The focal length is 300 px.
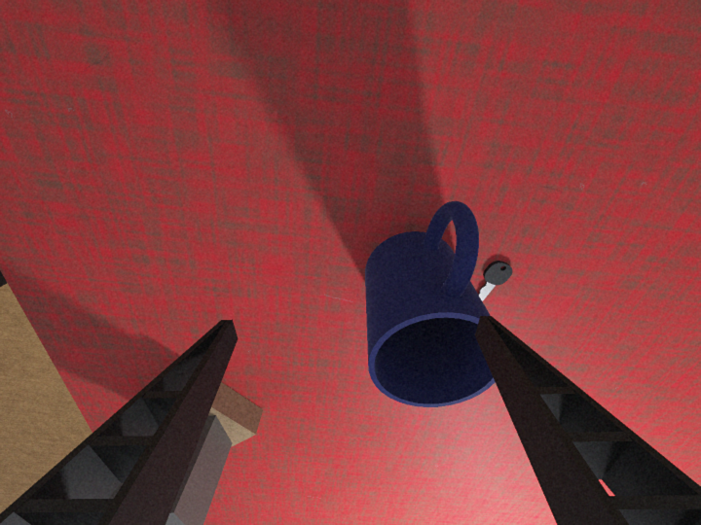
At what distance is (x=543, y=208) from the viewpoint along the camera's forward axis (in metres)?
0.195

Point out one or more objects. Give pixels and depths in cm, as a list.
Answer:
- mug [418,294]: 14.5 cm
- key [495,276]: 21.8 cm

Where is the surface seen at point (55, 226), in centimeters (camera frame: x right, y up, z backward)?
(-20.7, 2.6, -20.9)

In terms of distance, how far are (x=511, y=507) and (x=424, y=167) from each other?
0.491 metres

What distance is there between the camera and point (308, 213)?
200 mm

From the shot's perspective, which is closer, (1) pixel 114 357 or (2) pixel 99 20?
(2) pixel 99 20

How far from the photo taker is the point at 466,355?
177mm

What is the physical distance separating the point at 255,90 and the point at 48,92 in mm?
117

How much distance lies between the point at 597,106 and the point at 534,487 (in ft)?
1.463

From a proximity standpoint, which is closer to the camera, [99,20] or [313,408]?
[99,20]

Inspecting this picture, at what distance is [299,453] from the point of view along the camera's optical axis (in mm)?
354

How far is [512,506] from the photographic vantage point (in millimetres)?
411

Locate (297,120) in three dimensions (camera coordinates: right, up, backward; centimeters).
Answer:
(-3.0, 8.2, -17.1)

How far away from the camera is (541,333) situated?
25.0 centimetres

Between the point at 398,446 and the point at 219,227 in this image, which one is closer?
the point at 219,227

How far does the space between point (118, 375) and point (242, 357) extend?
13.0 cm

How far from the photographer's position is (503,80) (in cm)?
15.9

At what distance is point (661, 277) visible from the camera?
21.9cm
